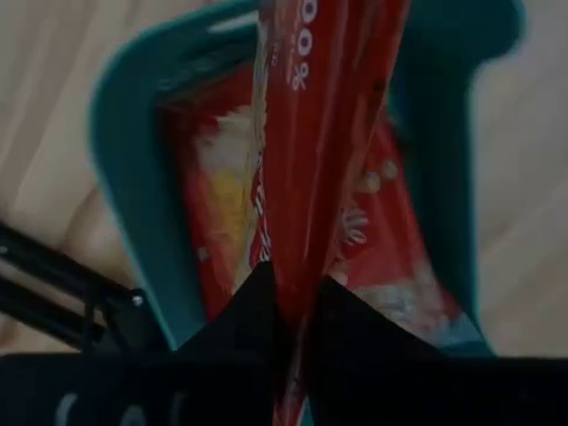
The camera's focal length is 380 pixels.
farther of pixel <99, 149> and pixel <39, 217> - Pixel <39, 217>
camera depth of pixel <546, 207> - 30.4 cm
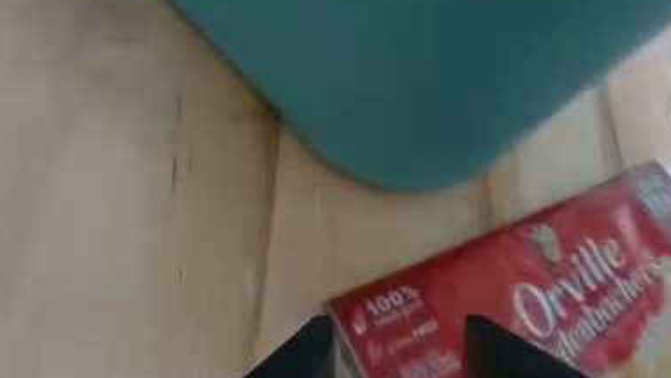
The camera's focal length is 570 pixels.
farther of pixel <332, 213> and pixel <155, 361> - Pixel <332, 213>
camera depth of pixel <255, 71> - 17.9 cm
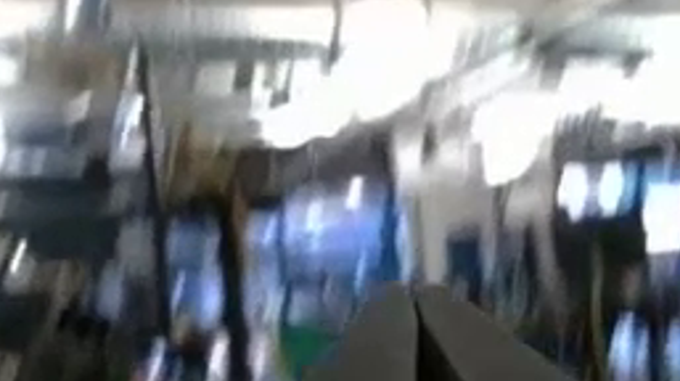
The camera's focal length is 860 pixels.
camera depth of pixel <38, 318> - 68.1 cm
